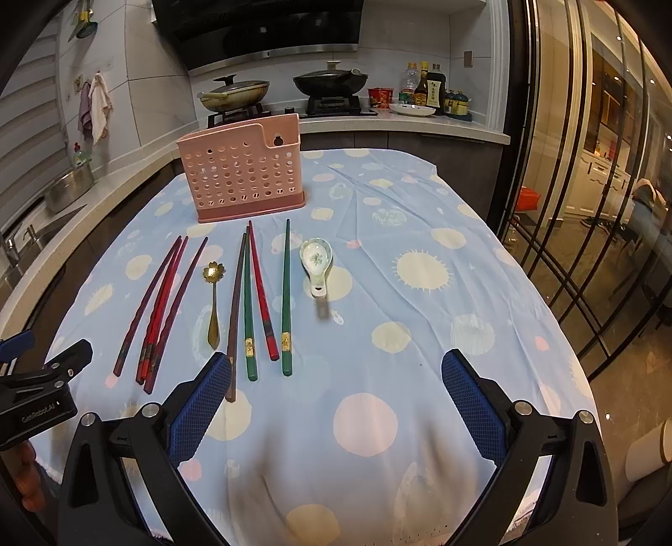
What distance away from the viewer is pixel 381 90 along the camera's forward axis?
3.283ft

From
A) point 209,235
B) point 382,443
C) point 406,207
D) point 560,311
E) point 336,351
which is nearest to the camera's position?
point 382,443

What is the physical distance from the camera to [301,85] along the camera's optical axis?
852 millimetres

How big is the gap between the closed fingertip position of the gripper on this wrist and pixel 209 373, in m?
0.066

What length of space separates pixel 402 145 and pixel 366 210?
2.014 ft

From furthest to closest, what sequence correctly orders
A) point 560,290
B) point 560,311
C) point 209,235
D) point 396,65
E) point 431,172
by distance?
1. point 396,65
2. point 560,311
3. point 560,290
4. point 431,172
5. point 209,235

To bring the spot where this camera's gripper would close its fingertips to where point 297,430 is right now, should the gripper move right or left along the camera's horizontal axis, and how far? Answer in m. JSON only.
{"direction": "left", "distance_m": 0.030}

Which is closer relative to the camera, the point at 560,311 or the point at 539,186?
the point at 560,311

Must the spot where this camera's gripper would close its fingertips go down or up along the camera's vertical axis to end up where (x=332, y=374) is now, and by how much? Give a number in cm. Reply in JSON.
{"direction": "down", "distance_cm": 3.6}

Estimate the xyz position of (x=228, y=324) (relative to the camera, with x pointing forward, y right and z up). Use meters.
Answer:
(0.236, -0.106, -0.040)

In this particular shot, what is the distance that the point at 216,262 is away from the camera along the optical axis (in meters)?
0.291

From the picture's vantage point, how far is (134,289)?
27.3 centimetres

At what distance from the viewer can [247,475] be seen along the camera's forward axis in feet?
0.446

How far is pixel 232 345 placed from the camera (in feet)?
0.713

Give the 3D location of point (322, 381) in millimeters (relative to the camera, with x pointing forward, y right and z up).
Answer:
(194, -12, -77)

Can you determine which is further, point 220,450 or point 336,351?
point 336,351

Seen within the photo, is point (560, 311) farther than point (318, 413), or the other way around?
point (560, 311)

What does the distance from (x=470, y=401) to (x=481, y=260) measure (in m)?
0.268

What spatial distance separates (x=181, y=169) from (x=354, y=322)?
0.948 m

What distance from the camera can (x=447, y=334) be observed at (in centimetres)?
22.0

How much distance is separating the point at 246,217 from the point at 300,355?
0.264 meters

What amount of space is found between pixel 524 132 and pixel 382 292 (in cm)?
100.6

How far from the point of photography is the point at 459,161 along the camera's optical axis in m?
0.870

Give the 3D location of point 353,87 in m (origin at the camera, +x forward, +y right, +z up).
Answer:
(0.863, 0.067, 0.809)

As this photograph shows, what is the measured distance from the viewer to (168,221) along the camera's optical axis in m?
0.397

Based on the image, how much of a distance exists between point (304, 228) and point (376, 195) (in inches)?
6.05

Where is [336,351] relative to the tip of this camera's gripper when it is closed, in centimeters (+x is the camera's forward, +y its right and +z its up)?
(8.5, -0.2, -2.1)
